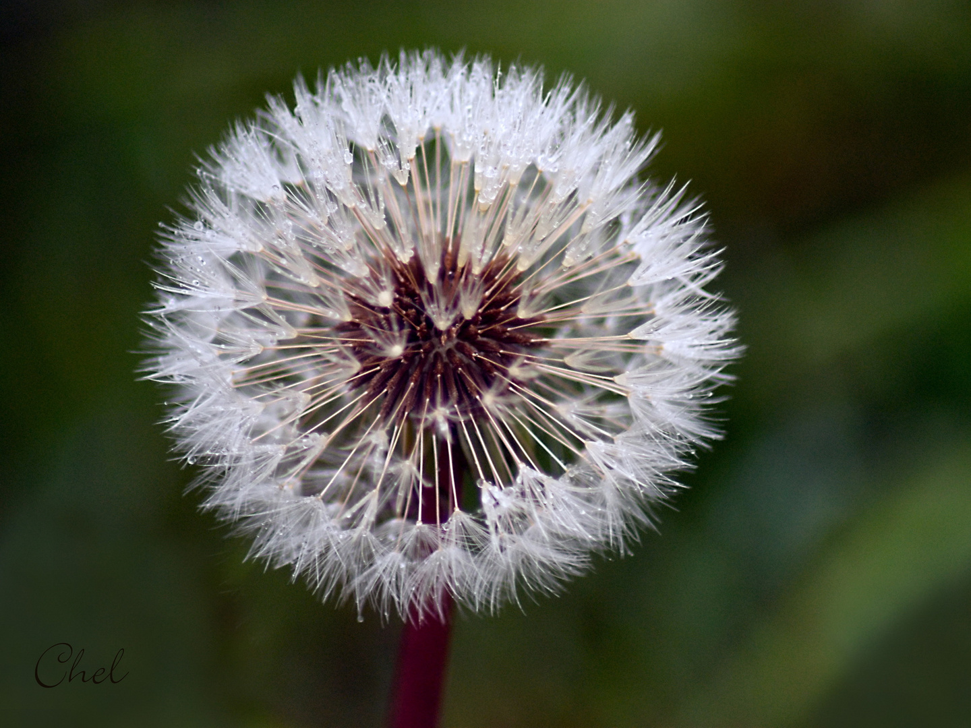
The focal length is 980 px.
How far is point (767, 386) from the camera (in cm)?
10.0
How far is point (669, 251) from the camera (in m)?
0.07
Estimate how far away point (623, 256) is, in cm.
7.6
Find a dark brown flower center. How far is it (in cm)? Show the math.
Position in the image: (434, 346)
Edge pixels: (357, 358), (541, 317)
Span in the image = sqrt((541 - 357)**2 + (358 - 317)**2) = 189 px
Actual span ~ 1.4 cm
Depth = focal length * actual span / span in the image = 980 * 1.4 / 189 = 7.3 cm
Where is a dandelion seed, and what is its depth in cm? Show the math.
Position in the image: (438, 333)
Edge pixels: (156, 309), (729, 357)
Span in the image = sqrt((729 - 156)**2 + (357 - 309)**2) = 575 px
Actual span ~ 4.3 cm
Depth = focal length * actual span / span in the image = 980 * 4.3 / 575 = 7.3 cm
